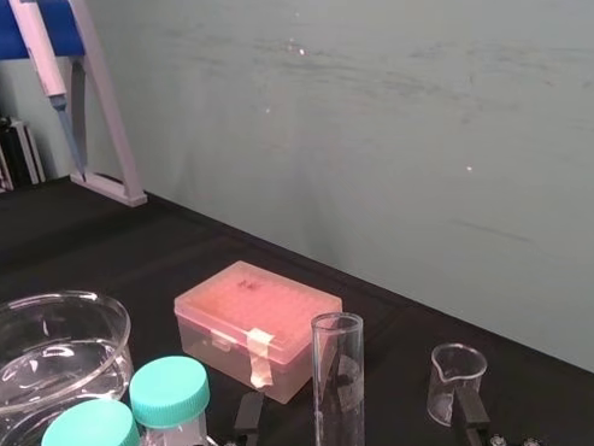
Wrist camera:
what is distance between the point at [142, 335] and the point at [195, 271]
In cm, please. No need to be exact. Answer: 11
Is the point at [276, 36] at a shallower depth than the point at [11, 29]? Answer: Nope.
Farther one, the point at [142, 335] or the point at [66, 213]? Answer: point at [66, 213]
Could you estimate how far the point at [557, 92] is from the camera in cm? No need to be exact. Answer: 58
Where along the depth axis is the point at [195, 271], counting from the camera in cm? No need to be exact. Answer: 54
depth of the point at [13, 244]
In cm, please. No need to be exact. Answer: 61
